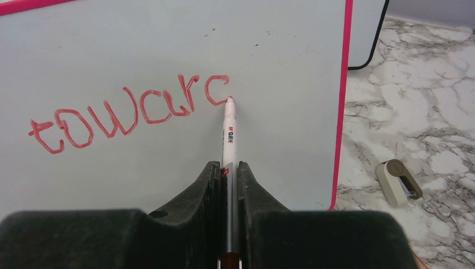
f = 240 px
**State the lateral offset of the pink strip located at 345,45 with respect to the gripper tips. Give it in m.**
right: 0.088

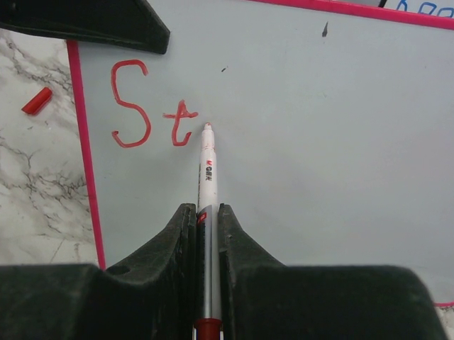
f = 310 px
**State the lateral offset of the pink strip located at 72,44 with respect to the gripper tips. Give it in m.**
left: 0.077

